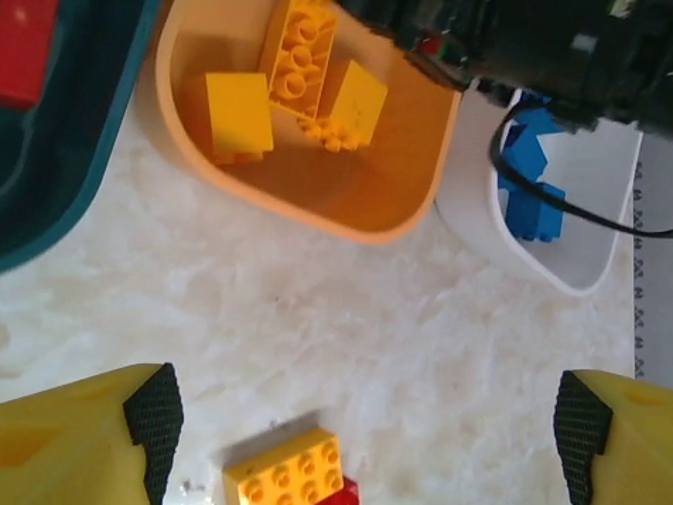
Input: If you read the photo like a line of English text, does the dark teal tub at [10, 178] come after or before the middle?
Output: Before
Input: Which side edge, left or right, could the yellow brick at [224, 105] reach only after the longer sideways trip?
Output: Right
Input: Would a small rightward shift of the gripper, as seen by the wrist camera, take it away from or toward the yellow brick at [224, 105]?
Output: Away from
